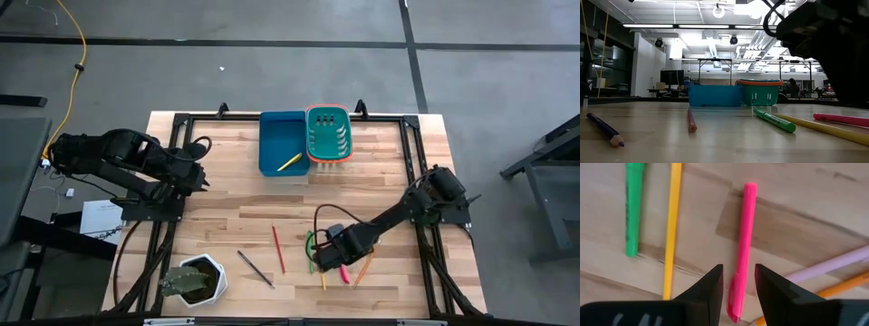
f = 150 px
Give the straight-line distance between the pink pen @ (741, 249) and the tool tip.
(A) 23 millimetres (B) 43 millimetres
A
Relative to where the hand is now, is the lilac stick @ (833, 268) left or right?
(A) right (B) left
A
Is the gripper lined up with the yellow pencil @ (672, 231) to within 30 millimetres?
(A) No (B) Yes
A
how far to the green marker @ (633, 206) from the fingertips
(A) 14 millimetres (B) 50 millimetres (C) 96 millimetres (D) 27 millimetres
C
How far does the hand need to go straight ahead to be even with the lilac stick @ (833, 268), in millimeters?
20 millimetres
